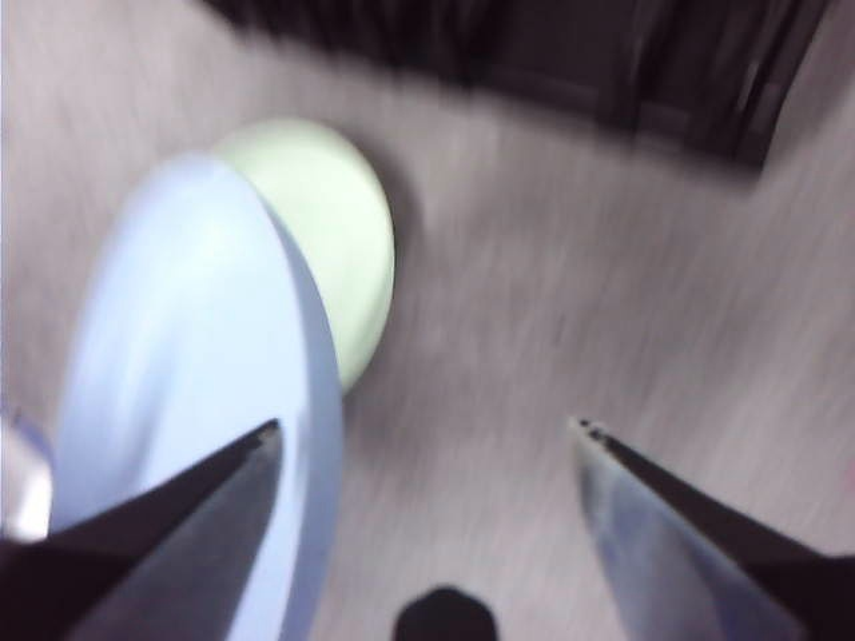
(1) how much to nudge the hand left or right for the blue plate at pixel <202, 347>
Solution: Maybe 9 centimetres left.
(2) How much more must the gripper move forward for its fingers to be level with the blue plate at pixel <202, 347>?
Solution: 10 centimetres.
